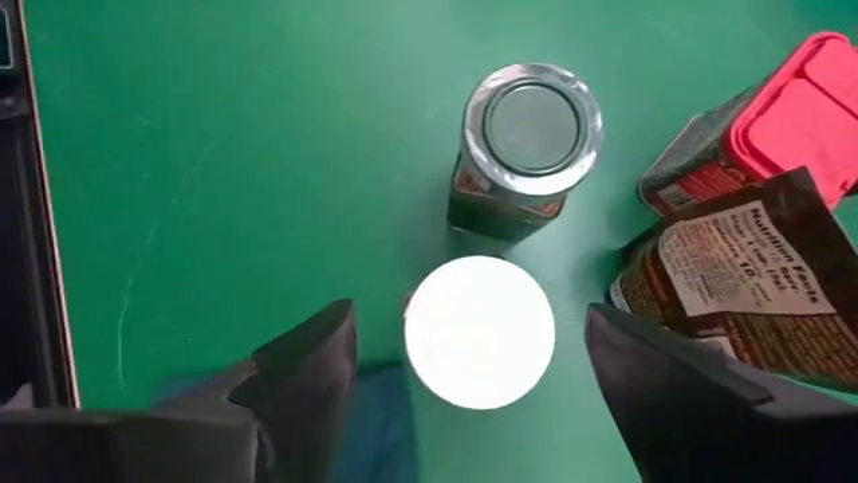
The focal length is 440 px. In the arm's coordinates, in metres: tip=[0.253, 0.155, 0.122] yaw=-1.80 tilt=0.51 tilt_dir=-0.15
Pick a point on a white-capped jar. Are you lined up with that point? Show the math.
White-capped jar: at (479, 333)
Where the gripper would land: (474, 315)
Gap right in the picture ≈ 0.001 m
Gap up in the picture ≈ -0.006 m
Picture right, in the arm's axes = (cos(yaw), sin(yaw)) = (cos(-1.80), sin(-1.80)) = (-0.227, -0.974)
Picture up, in the arm's axes = (-sin(yaw), cos(yaw)) = (0.974, -0.227)
Move = gap right * picture right + gap up * picture up = 0.001 * (-0.227, -0.974) + (-0.006) * (0.974, -0.227) = (-0.006, 0.000) m
New position = tip + move = (0.253, 0.155) + (-0.006, 0.000) = (0.247, 0.155) m
Distance to move = sqrt((-0.006)^2 + 0.000^2) = 0.006 m
Lined up (within 0.02 m)? 0.006 < 0.02, so yes
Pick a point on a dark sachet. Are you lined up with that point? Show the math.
Dark sachet: at (725, 269)
Where the gripper would land: (474, 315)
Gap right in the picture ≈ 0.091 m
Gap up in the picture ≈ 0.016 m
Picture right, in the arm's axes = (cos(yaw), sin(yaw)) = (cos(-1.80), sin(-1.80)) = (-0.227, -0.974)
Picture up, in the arm's axes = (-sin(yaw), cos(yaw)) = (0.974, -0.227)
Move = gap right * picture right + gap up * picture up = 0.091 * (-0.227, -0.974) + 0.016 * (0.974, -0.227) = (-0.005, -0.092) m
New position = tip + move = (0.253, 0.155) + (-0.005, -0.092) = (0.248, 0.063) m
Distance to move = sqrt((-0.005)^2 + (-0.092)^2) = 0.092 m
Lined up (within 0.02 m)? 0.092 >= 0.02, so no
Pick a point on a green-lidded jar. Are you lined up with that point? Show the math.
Green-lidded jar: at (531, 128)
Where the gripper would land: (474, 315)
Gap right in the picture ≈ 0.018 m
Gap up in the picture ≈ 0.056 m
Picture right, in the arm's axes = (cos(yaw), sin(yaw)) = (cos(-1.80), sin(-1.80)) = (-0.227, -0.974)
Picture up, in the arm's axes = (-sin(yaw), cos(yaw)) = (0.974, -0.227)
Move = gap right * picture right + gap up * picture up = 0.018 * (-0.227, -0.974) + 0.056 * (0.974, -0.227) = (0.050, -0.030) m
New position = tip + move = (0.253, 0.155) + (0.050, -0.030) = (0.303, 0.125) m
Distance to move = sqrt(0.050^2 + (-0.030)^2) = 0.058 m
Lined up (within 0.02 m)? 0.058 >= 0.02, so no
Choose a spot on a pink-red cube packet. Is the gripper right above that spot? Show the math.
Pink-red cube packet: at (770, 114)
Where the gripper would land: (474, 315)
Gap right in the picture ≈ 0.113 m
Gap up in the picture ≈ 0.075 m
Picture right, in the arm's axes = (cos(yaw), sin(yaw)) = (cos(-1.80), sin(-1.80)) = (-0.227, -0.974)
Picture up, in the arm's axes = (-sin(yaw), cos(yaw)) = (0.974, -0.227)
Move = gap right * picture right + gap up * picture up = 0.113 * (-0.227, -0.974) + 0.075 * (0.974, -0.227) = (0.047, -0.127) m
New position = tip + move = (0.253, 0.155) + (0.047, -0.127) = (0.300, 0.028) m
Distance to move = sqrt(0.047^2 + (-0.127)^2) = 0.135 m
Lined up (within 0.02 m)? 0.135 >= 0.02, so no
